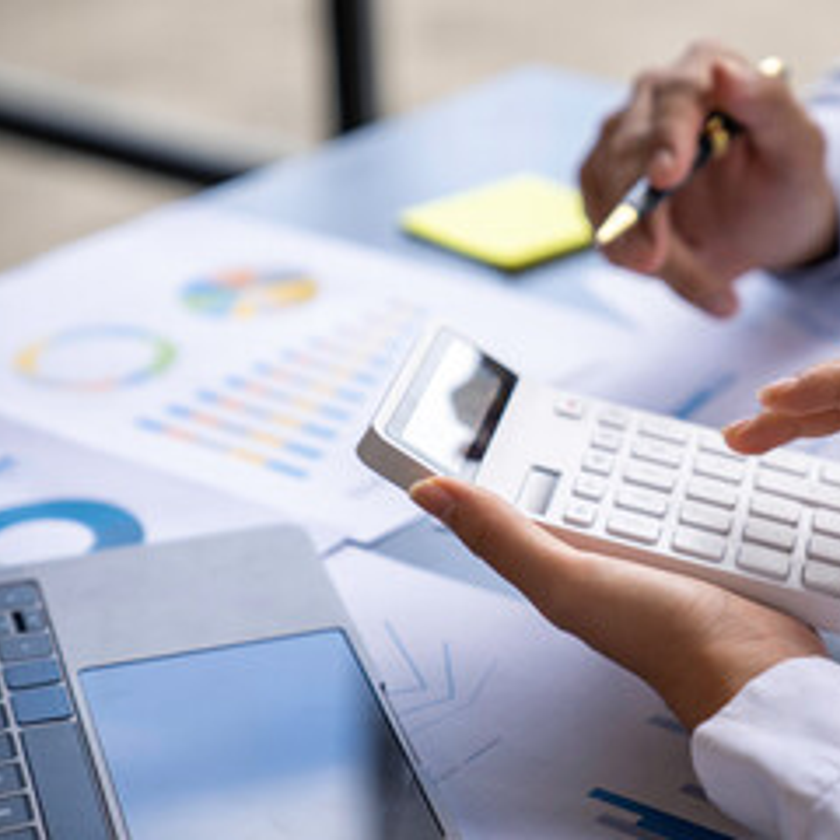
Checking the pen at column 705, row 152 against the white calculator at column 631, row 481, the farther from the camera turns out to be the pen.
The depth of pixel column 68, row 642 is 0.811 metres.
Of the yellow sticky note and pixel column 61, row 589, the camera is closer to pixel column 61, row 589.
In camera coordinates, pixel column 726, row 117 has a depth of 1.038 metres.
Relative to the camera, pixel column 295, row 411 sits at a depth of 0.956 metres.
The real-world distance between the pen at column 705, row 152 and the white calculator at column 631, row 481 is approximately 0.226 metres.
